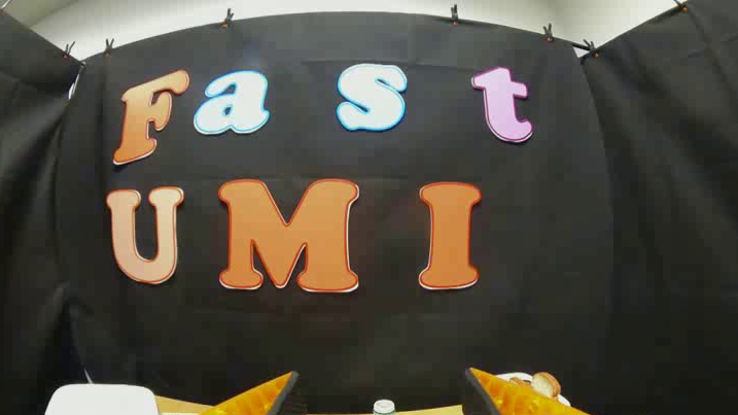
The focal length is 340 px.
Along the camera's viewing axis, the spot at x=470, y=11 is 1.079 m out.
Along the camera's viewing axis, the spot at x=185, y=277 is 0.817 m out.
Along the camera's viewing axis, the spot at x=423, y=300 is 0.857 m out.
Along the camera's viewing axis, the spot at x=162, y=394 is 0.774 m out.
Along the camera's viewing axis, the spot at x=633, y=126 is 0.826 m out.
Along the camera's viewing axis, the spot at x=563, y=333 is 0.857 m out.
